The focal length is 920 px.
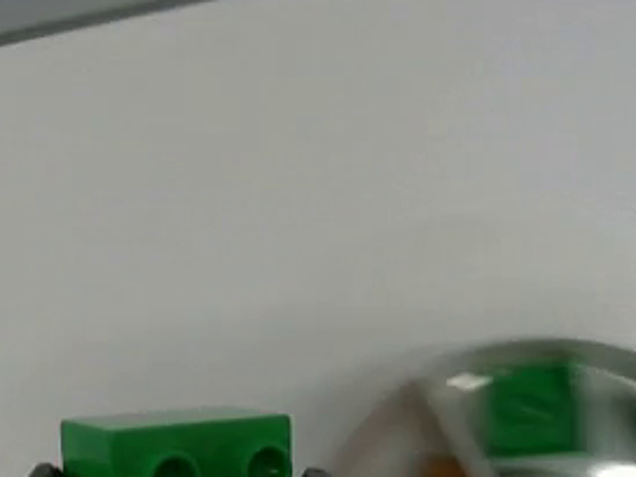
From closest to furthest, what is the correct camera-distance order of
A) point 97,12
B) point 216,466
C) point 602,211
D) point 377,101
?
point 216,466 → point 602,211 → point 377,101 → point 97,12

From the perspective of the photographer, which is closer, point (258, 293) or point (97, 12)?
point (258, 293)

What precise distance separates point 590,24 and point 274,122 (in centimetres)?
12.9

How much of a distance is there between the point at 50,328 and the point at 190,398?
0.250ft

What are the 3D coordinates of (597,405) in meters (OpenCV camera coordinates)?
(0.078, 0.048, 0.268)

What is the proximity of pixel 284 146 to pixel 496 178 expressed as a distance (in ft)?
0.291

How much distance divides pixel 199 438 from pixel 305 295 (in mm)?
258

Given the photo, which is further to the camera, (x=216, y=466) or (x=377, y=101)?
(x=377, y=101)

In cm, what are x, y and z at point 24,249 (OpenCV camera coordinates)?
(-13.7, 0.4, 41.9)

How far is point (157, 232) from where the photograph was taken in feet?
1.330

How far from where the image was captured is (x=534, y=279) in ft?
1.205

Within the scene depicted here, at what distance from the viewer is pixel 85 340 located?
40.3cm

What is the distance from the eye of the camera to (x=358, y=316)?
0.379 meters

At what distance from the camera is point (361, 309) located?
37.9cm

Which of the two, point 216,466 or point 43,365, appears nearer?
point 216,466

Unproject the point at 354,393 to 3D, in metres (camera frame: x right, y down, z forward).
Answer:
(0.014, 0.063, 0.372)

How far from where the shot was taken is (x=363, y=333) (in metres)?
0.377

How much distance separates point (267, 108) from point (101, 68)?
3.33 inches

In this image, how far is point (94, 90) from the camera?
42.8 centimetres

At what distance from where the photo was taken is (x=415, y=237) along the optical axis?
0.381m

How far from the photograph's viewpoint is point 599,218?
0.367m

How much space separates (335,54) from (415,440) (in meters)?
0.183

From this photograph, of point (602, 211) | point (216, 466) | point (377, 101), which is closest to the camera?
point (216, 466)
